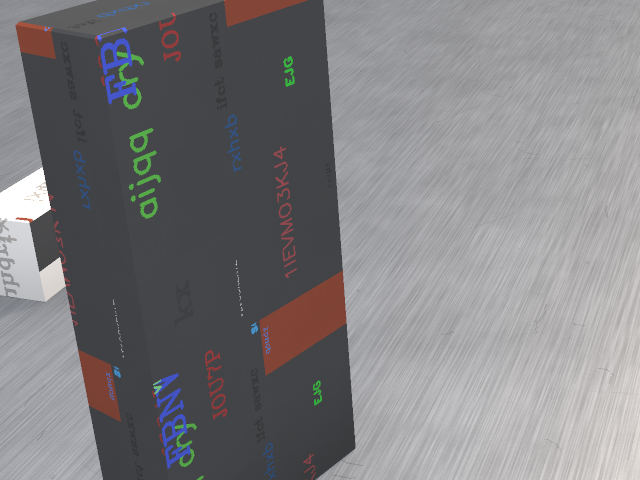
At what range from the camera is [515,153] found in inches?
26.04

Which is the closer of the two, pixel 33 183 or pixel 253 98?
pixel 253 98

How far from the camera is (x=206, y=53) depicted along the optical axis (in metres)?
0.301

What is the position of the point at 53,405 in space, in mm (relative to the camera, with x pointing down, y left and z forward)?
(67, 108, 445)

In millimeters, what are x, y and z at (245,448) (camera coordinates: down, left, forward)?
(67, 24, 353)

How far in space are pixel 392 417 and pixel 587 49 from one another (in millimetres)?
515

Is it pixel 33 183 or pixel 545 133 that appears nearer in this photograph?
pixel 33 183

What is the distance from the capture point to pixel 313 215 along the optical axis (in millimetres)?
352

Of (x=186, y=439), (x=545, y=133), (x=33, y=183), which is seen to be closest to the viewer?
(x=186, y=439)

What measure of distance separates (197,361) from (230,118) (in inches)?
2.87

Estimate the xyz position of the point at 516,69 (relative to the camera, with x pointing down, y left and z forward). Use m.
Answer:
(-0.127, -0.146, 0.817)

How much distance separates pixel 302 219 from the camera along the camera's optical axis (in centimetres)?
34.9

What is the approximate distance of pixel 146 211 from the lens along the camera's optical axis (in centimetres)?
29.7

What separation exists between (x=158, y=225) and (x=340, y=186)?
0.338 meters

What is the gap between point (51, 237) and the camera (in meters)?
0.526

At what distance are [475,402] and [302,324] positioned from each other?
0.098 m

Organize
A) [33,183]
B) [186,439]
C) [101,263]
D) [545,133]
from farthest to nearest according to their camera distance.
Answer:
[545,133] → [33,183] → [186,439] → [101,263]

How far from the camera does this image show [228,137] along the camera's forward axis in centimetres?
31.5

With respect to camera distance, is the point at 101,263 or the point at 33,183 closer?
the point at 101,263

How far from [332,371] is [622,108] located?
1.359ft

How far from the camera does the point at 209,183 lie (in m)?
0.313

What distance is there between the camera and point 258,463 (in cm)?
36.0

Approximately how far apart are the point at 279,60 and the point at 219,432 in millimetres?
116
